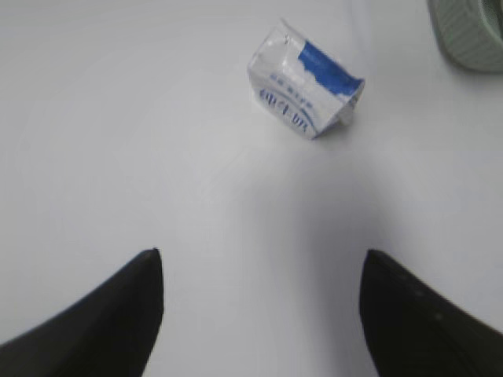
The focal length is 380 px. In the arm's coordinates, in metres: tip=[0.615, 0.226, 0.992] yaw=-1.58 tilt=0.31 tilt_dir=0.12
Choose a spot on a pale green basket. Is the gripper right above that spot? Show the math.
Pale green basket: pixel (468, 31)
Where the gripper would land: (267, 201)
Error right in the image ≈ 0.140 m
Error up in the image ≈ 0.128 m
Image right, in the arm's axes = (cos(yaw), sin(yaw)) = (cos(-1.58), sin(-1.58)) = (-0.009, -1.000)
Image up, in the arm's axes = (-sin(yaw), cos(yaw)) = (1.000, -0.009)
Move = error right × image right + error up × image up = 0.140 × (-0.009, -1.000) + 0.128 × (1.000, -0.009) = (0.127, -0.141) m
Goal = tip + move = (0.615, 0.226) + (0.127, -0.141) = (0.742, 0.085) m
Distance to move = √(0.127² + (-0.141)²) = 0.190 m
Lined up (within 0.02 m)? 0.190 ≥ 0.02, so no
